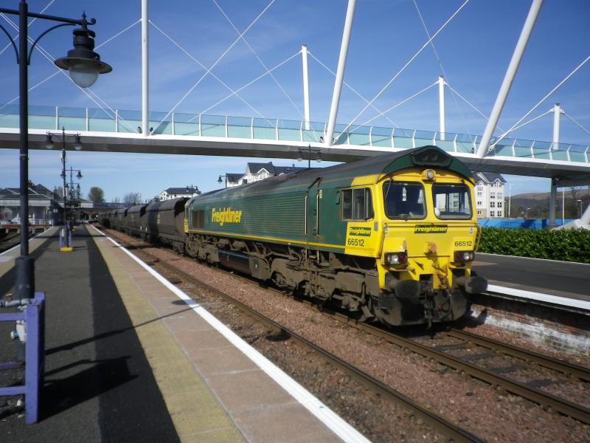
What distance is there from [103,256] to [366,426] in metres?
21.3

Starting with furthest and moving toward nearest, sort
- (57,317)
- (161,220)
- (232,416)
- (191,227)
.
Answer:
(161,220)
(191,227)
(57,317)
(232,416)

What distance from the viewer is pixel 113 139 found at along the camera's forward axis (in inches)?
966

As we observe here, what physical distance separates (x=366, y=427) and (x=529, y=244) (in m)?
18.3

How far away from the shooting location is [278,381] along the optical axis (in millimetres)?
5918

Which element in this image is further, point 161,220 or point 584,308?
point 161,220

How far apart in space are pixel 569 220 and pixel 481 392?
38901 millimetres

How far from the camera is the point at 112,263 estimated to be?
1986 cm

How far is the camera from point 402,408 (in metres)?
5.48

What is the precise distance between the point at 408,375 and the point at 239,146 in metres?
21.3

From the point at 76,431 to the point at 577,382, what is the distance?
7.12 meters

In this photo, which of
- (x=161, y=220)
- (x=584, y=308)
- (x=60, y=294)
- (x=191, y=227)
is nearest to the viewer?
(x=584, y=308)

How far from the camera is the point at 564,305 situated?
833 centimetres

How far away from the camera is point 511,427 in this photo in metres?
5.26

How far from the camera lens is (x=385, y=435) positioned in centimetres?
487

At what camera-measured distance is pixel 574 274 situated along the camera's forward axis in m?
14.8

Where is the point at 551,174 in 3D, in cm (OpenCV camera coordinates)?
(2225, -407, 3731)

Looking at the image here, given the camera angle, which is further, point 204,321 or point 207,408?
point 204,321

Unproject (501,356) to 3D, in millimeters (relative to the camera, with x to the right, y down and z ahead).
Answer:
(3803, 2488, 7902)

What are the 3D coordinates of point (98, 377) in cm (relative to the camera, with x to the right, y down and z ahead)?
(-279, 221, 610)

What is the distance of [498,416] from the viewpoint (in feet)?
18.2

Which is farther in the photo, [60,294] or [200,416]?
[60,294]

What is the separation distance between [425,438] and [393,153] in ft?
18.3
